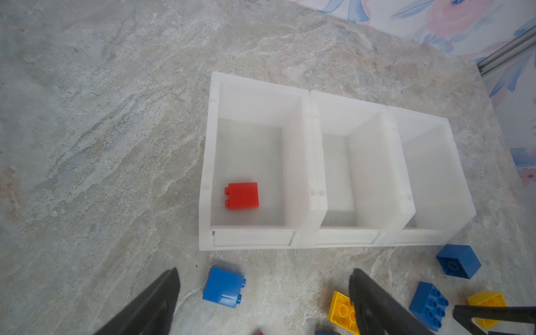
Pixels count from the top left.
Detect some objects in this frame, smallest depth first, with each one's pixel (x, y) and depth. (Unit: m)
blue toy block: [223, 287], 0.210 m
yellow toy block: [342, 313], 0.229 m
red toy block: [243, 195], 0.241 m
blue toy block: [428, 305], 0.268 m
white plastic bin: [369, 197], 0.274 m
white plastic bin: [444, 204], 0.287 m
white plastic bin: [259, 132], 0.288 m
blue toy block: [461, 261], 0.288 m

